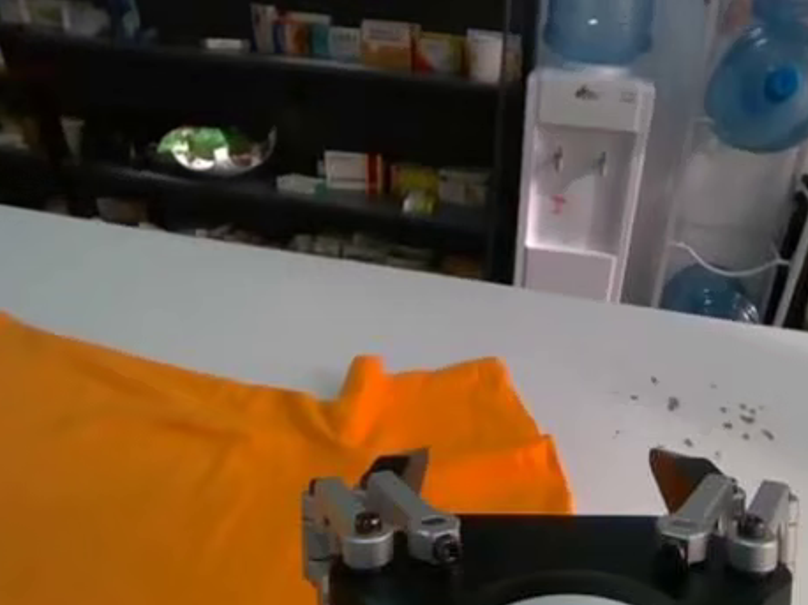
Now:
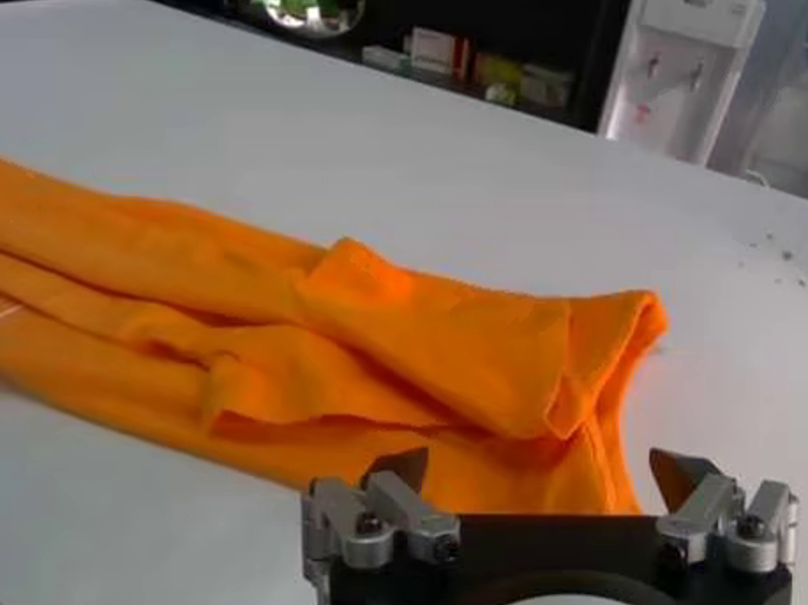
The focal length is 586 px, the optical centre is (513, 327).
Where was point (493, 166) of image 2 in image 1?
[342, 351]
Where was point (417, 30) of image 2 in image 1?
[329, 154]
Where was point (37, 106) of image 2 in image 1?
out of view
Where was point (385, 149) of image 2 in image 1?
[219, 353]
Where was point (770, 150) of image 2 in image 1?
[692, 216]
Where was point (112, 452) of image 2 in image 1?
out of view
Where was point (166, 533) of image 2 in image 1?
out of view
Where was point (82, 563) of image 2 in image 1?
out of view
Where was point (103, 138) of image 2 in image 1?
out of view
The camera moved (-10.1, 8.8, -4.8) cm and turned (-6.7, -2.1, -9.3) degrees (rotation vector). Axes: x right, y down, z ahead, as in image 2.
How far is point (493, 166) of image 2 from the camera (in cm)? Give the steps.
Match in image 1: (342, 351)
Lens distortion: small
With the camera's turn undone = (342, 351) rotated by (6.7, 2.1, 9.3) degrees = (368, 257)
Shift in x = 368 - 493 = -125 px
Pixels from centre = 368 - 513 = -145 px
Depth = (focal length * move right - pixels from centre * move ahead) / shift = (586 * (-10.1) - (-145) * (-4.8)) / (-125) = (-5918.6 - 696) / (-125) = -6614.6 / (-125) = 52.9 cm
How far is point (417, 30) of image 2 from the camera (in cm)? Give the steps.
Match in image 1: (329, 154)
Lens distortion: small
With the camera's turn undone = (329, 154) rotated by (6.7, 2.1, 9.3) degrees = (381, 52)
Shift in x = 381 - 417 = -36 px
Pixels from centre = 381 - 513 = -132 px
Depth = (focal length * move right - pixels from centre * move ahead) / shift = (586 * (-10.1) - (-132) * (-4.8)) / (-36) = (-5918.6 - 633.6) / (-36) = -6552.2 / (-36) = 182.0 cm
